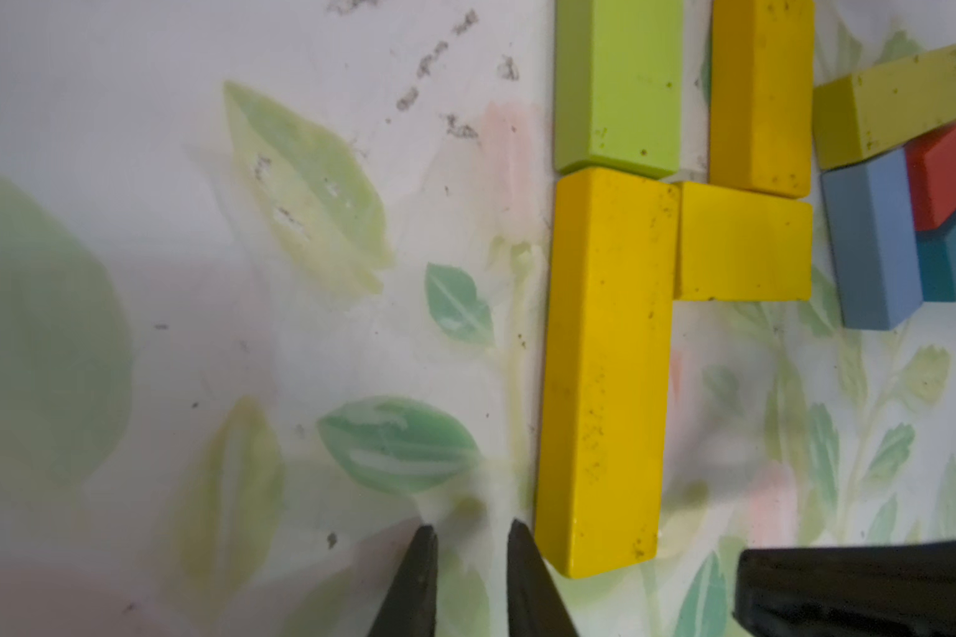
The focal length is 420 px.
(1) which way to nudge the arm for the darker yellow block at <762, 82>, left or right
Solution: right
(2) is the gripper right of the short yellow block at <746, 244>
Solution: Nope
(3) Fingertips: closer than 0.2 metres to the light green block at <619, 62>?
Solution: Yep
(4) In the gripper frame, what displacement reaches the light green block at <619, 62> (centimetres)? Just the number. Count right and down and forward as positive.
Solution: (3, -9, 5)
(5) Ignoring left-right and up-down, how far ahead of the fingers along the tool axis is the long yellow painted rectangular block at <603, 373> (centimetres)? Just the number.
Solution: 2
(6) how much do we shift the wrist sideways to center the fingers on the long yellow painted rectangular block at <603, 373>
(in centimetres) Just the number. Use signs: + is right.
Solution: 3
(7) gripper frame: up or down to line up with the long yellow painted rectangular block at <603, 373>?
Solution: up
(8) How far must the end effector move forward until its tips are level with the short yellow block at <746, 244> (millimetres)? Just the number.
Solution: 54
